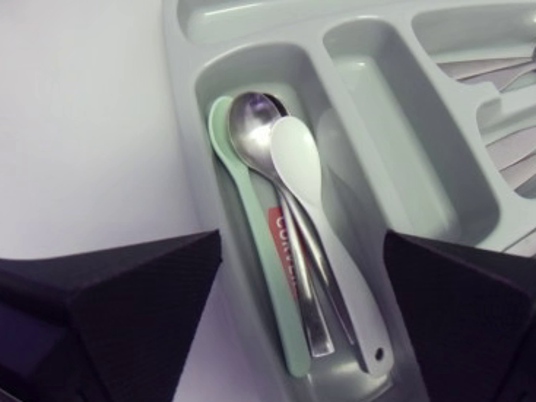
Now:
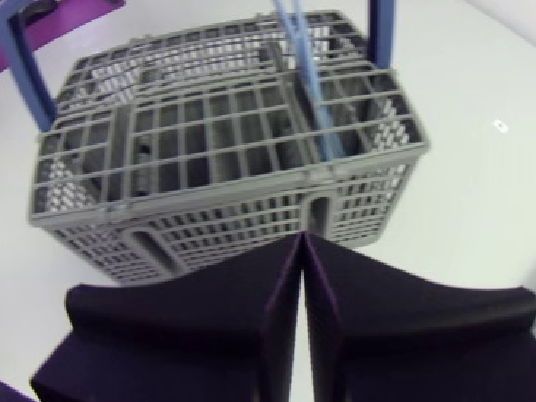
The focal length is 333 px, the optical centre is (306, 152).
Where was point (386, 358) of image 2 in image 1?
on the gripper
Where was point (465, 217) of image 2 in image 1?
out of view
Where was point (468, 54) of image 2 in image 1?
out of view
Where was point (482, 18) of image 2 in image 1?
out of view
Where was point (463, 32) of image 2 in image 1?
out of view
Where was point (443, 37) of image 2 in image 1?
out of view
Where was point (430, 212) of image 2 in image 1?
out of view
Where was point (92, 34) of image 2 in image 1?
out of view
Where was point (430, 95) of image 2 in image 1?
out of view
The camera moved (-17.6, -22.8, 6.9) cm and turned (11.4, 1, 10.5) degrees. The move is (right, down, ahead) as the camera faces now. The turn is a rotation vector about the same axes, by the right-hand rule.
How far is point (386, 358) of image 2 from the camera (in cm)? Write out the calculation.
In image 1: it moves with the camera, so can't triangulate
Depth: about 3.9 cm
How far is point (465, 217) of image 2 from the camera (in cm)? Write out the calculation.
In image 1: out of view, so can't triangulate
Depth: about 26.7 cm
